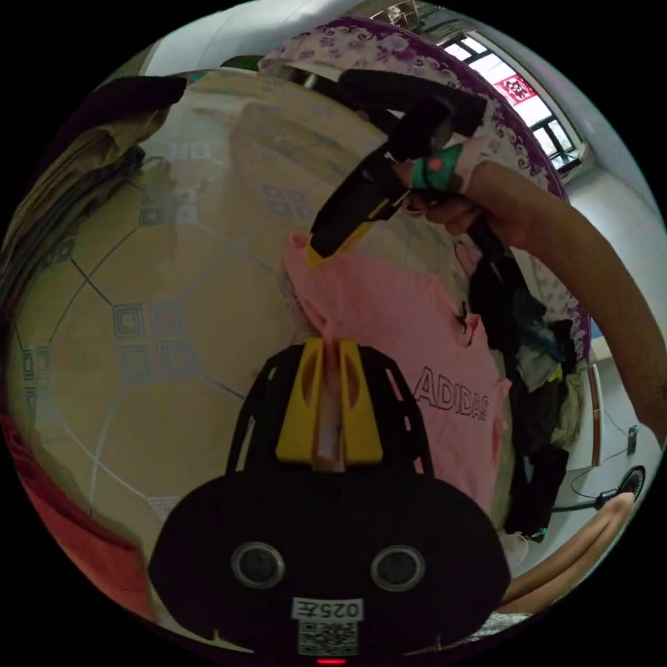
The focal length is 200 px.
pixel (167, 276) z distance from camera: 13.8 centimeters.
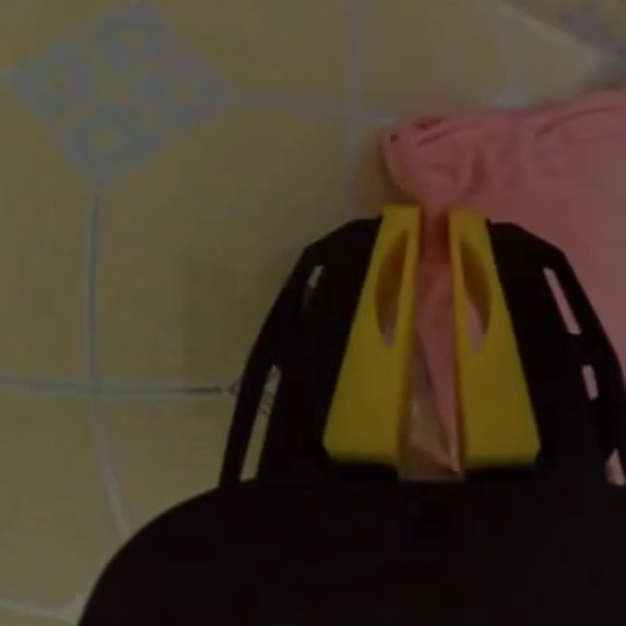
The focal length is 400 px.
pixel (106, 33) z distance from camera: 16.0 centimeters.
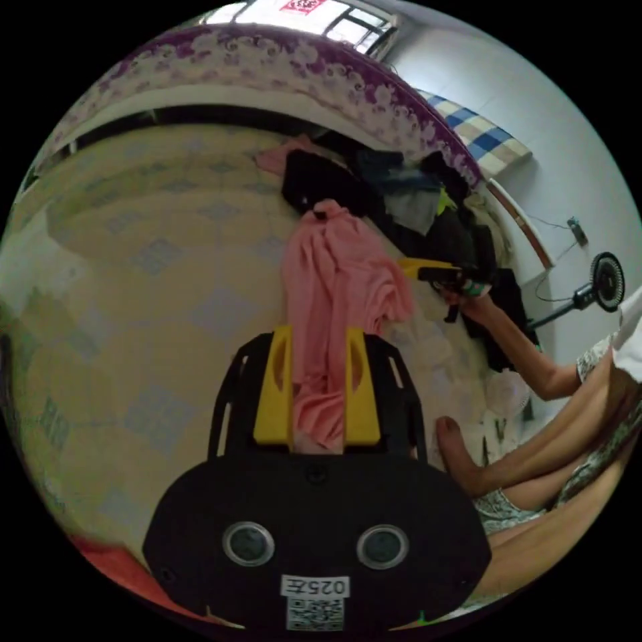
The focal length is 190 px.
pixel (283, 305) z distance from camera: 32.1 centimeters.
